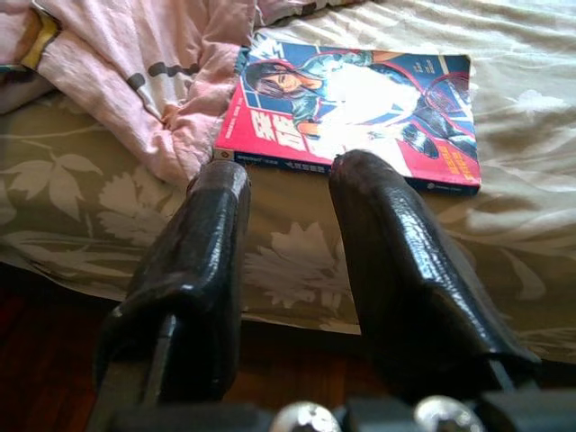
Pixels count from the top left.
is the spot at pixel (232, 209) more distant from the lens than the spot at pixel (19, 256)
No.
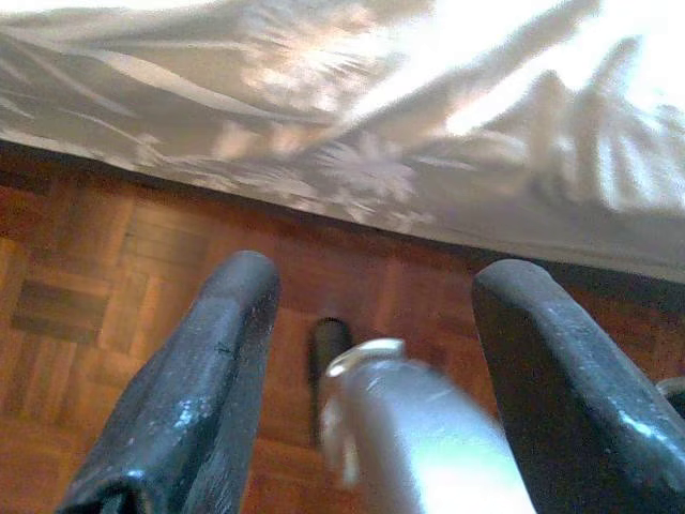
is the spot at pixel (560, 163) more distant from the lens than the spot at pixel (223, 361)
Yes.
